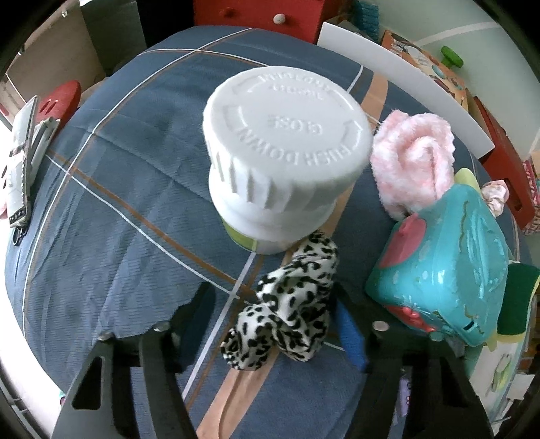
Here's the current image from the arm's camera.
The distance between the lens and the spot at [348, 244] is 15 cm.
The depth of the spot at [335, 389] minus the depth of the spot at [235, 225] comes out to 3 cm.
The nearer to the camera, of the spot at [244, 117] and the spot at [395, 254], is the spot at [244, 117].
Looking through the camera, the spot at [193, 138] is about 15 cm away.
The range from the camera to the spot at [388, 260] is 12 cm.
